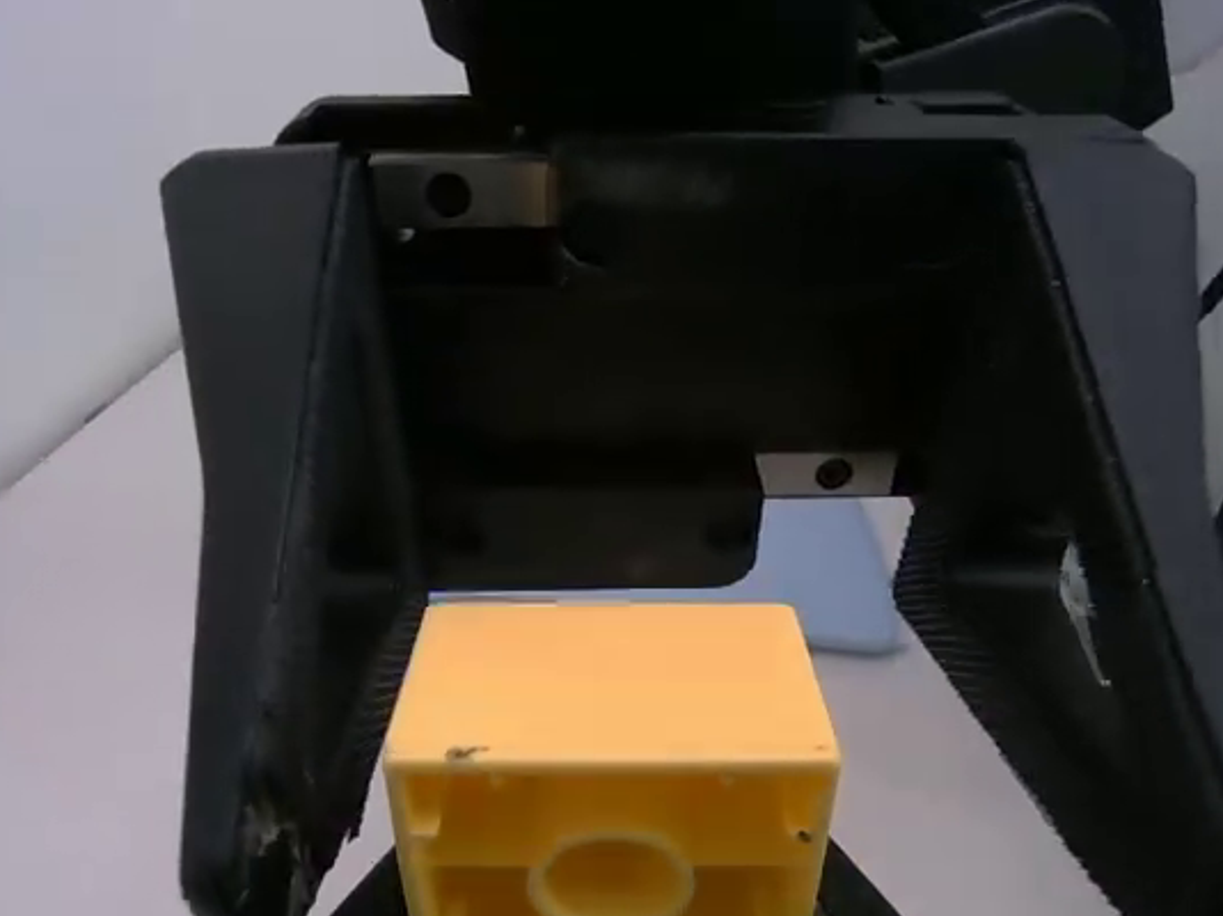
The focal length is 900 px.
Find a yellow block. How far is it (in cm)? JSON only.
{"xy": [614, 743], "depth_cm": 6.2}
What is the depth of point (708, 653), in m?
0.07
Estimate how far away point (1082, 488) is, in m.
0.08
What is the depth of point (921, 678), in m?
0.53
